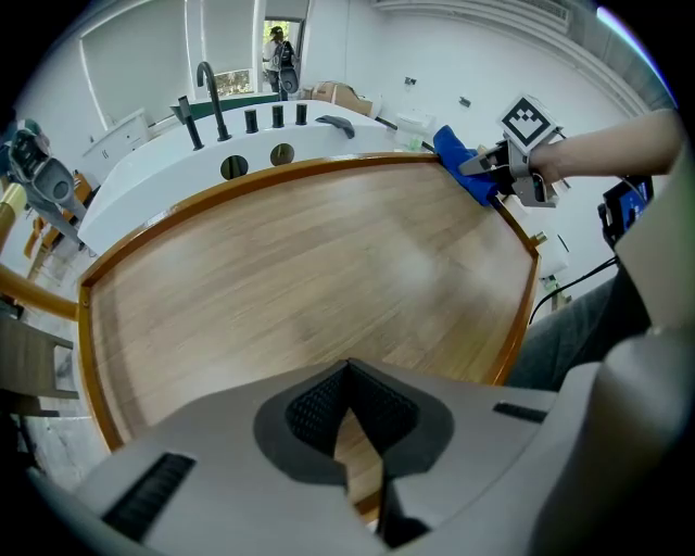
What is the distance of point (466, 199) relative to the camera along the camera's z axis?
0.233 metres

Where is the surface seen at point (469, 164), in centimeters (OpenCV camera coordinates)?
(21.5, -20.3, 21.4)

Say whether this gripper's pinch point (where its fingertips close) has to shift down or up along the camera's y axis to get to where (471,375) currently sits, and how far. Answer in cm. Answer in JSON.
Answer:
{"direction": "down", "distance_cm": 3.5}

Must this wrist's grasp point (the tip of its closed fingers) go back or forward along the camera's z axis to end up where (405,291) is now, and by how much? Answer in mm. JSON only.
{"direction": "forward", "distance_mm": 27}

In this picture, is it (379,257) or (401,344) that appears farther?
(379,257)

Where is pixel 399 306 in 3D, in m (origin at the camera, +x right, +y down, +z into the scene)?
(0.042, 0.022, 0.130)

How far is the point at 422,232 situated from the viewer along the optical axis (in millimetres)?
170

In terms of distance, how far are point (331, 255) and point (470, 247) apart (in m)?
0.180

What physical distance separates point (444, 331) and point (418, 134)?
3.298m

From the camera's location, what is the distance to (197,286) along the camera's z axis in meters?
0.101

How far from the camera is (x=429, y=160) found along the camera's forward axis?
0.251 metres

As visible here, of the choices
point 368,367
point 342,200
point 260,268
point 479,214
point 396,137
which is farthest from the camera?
point 396,137

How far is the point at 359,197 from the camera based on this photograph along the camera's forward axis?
0.557ft

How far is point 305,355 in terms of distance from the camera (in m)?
0.102

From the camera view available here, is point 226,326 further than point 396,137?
No

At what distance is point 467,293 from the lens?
152 mm

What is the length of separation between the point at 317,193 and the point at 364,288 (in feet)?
0.359

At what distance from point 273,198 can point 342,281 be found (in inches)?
4.27

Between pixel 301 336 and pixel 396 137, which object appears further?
pixel 396 137

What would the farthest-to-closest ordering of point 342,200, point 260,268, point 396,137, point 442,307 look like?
point 396,137 > point 342,200 > point 442,307 > point 260,268

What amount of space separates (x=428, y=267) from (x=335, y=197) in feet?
0.392

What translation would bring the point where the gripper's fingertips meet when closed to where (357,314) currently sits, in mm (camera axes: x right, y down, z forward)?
(0, -28, 11)

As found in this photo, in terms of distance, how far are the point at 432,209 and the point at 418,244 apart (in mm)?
76

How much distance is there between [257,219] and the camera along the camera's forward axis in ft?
0.434

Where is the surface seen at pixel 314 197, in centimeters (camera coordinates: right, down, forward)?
(-3.3, -8.4, 15.6)

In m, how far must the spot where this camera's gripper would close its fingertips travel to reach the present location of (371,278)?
0.061

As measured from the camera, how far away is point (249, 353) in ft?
0.309
